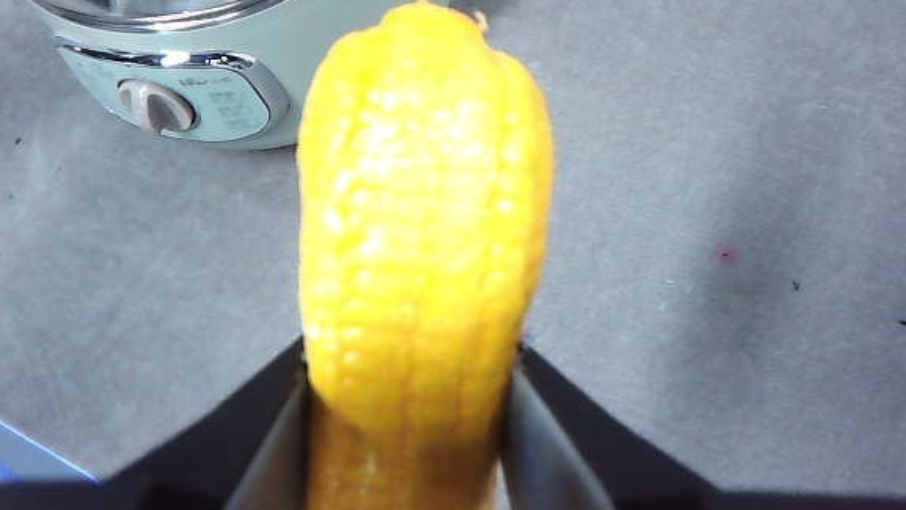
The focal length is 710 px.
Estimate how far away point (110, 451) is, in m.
0.387
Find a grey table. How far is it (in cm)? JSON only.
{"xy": [685, 156], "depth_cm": 40.4}
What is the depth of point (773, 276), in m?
0.371
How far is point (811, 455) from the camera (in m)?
0.337
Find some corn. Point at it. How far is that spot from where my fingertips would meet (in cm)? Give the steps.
Where the fingertips would meet: at (421, 385), depth ≈ 12.3 cm
Corn: at (424, 240), depth ≈ 9.9 cm
Ahead = object depth − fingertip depth = 9.9 − 12.3 = -2.4 cm
Right of the fingertips ≈ 0.0 cm
Down from the fingertips ≈ -2.6 cm
Total distance = √(ahead² + right² + down²) = √((-2.4)² + 0.0² + (-2.6)²) = 3.5 cm
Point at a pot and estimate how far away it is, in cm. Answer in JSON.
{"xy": [200, 77], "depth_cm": 34.2}
